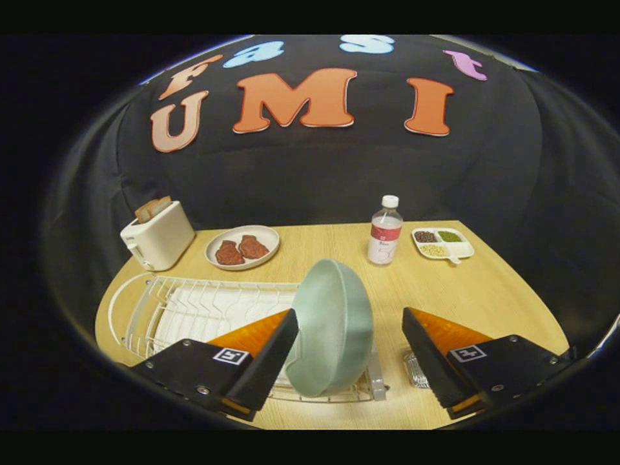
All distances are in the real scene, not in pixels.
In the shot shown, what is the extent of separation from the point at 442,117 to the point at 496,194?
1.199ft

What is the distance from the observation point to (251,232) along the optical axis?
0.572 m

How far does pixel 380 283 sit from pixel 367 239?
18.2cm

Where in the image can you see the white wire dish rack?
[201,310]

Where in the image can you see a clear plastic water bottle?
(385,231)

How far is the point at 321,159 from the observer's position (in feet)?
1.853

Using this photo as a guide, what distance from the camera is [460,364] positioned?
0.049 m

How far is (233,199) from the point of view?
65.9 centimetres

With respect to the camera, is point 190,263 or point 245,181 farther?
point 245,181

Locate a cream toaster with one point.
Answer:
(157, 239)

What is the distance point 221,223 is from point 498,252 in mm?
1097

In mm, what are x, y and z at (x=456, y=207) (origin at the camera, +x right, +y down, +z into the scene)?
(494, -105, 592)

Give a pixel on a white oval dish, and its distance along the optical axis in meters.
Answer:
[242, 247], 0.503 meters

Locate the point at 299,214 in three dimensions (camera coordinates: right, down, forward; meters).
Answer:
(-0.033, -0.065, 0.671)

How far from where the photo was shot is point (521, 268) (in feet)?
1.713

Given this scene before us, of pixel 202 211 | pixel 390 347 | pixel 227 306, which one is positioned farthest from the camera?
pixel 202 211

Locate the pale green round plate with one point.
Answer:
(332, 325)

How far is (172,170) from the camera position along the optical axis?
0.609 m

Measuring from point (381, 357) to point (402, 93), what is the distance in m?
0.686

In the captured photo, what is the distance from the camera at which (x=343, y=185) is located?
0.605 metres

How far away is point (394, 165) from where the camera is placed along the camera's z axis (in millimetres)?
549

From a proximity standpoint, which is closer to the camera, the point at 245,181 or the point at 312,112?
the point at 312,112
